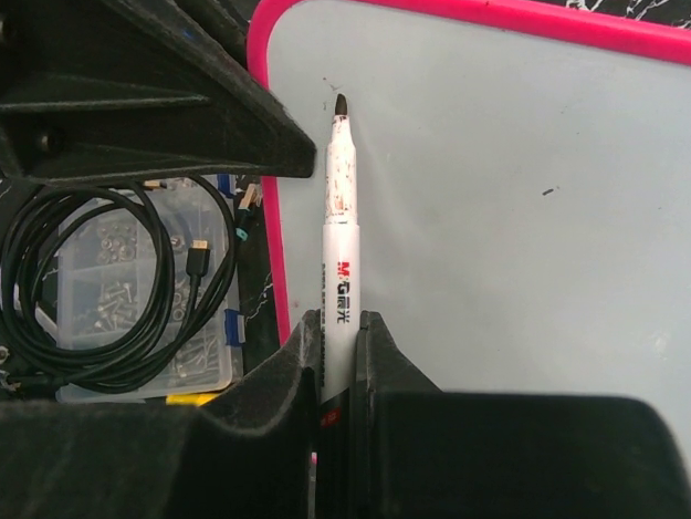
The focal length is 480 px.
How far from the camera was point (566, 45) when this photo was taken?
101 mm

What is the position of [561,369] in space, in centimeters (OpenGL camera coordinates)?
(7.3, -3.7, -15.7)

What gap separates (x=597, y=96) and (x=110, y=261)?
363mm

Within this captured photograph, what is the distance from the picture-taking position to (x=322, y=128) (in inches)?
5.41

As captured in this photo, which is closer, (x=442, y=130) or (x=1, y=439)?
(x=1, y=439)

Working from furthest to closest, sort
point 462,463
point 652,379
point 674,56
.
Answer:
point 652,379 → point 674,56 → point 462,463

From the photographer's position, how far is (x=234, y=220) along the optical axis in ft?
1.178

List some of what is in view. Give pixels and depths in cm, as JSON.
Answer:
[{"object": "white plastic marker pen", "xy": [341, 255], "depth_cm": 11.9}]

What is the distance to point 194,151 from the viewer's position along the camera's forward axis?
5.58 inches

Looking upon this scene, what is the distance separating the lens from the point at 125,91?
126 mm

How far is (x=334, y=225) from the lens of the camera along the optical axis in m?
0.120

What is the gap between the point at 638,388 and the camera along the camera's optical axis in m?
0.150

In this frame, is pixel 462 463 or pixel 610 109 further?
pixel 610 109

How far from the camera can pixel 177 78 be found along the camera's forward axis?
0.410ft

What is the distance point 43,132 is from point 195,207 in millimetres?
235

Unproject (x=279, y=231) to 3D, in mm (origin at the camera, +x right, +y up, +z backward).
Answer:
(-23, 10, -173)

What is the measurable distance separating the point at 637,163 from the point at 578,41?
1.25 inches

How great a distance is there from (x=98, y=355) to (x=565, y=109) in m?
0.340
